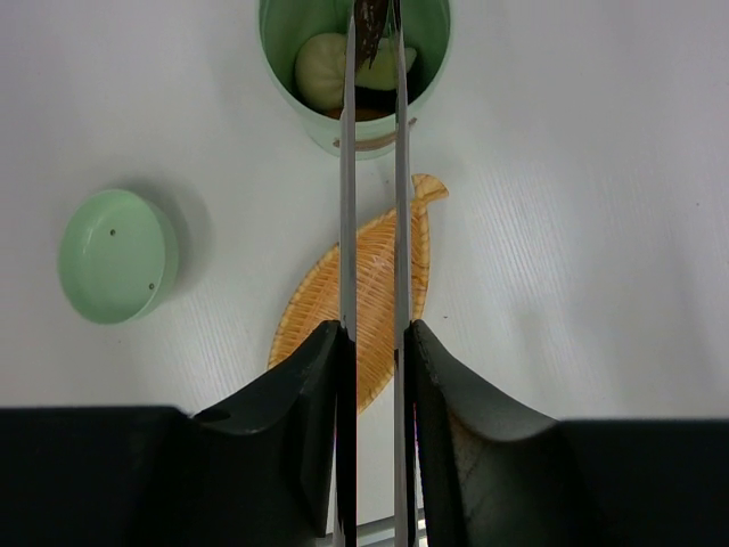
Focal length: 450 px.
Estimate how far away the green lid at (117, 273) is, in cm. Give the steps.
Real span ≈ 11.2 cm
Edge pixels: (117, 189), (117, 323)
Span in pixels = 323 − 189 = 134 px
Distance from the camera = focal length × real span ÷ span in pixels = 450 × 11.2 ÷ 134 = 37.6 cm
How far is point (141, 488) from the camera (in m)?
0.032
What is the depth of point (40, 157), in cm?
38.8
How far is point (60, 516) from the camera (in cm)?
3.0
